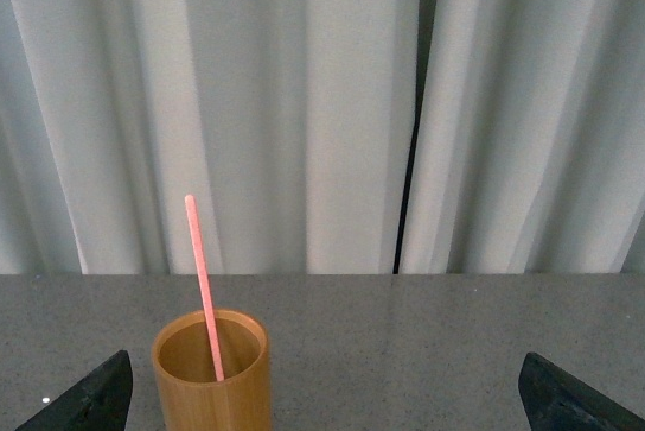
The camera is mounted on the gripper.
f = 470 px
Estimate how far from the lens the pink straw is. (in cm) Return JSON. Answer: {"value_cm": 34.9}
